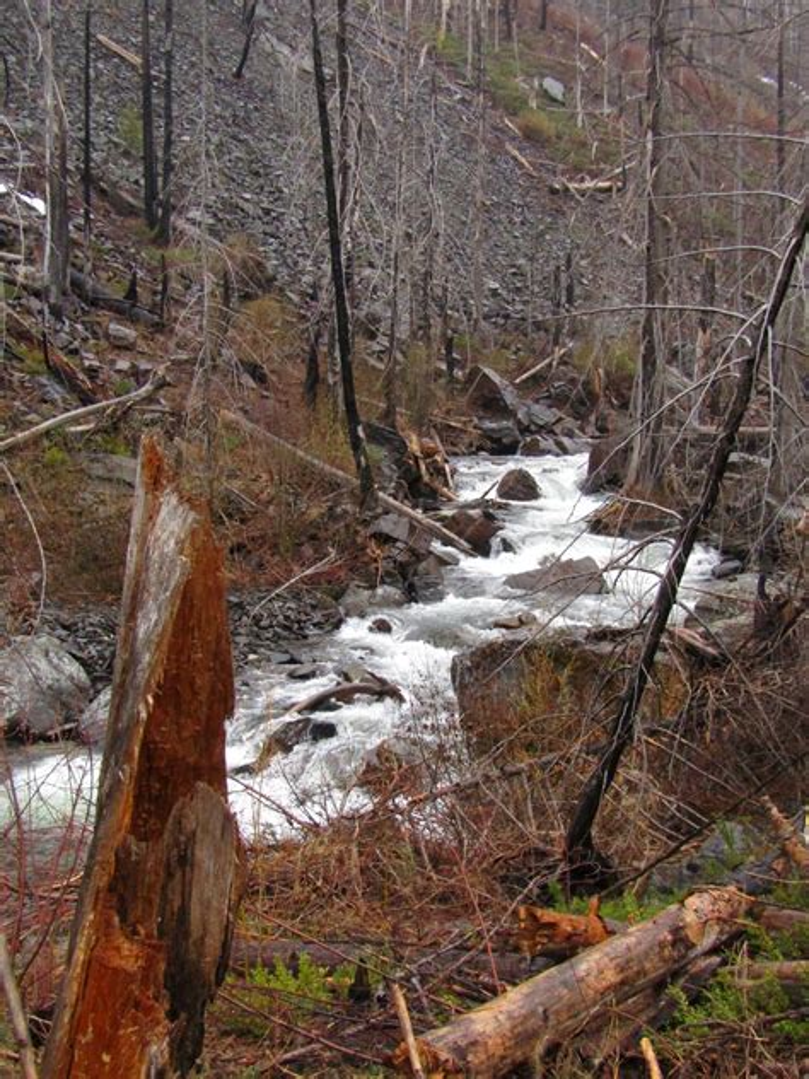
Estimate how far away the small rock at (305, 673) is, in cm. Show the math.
Opposite edges: (287, 672), (319, 672)
Actual size ≈ 32.6 cm
Apparent size = 319 − 287 = 32 px
Focal length ≈ 990 px
Depth = focal length × actual size / apparent size = 990 × 32.6 / 32 = 1008.6 cm
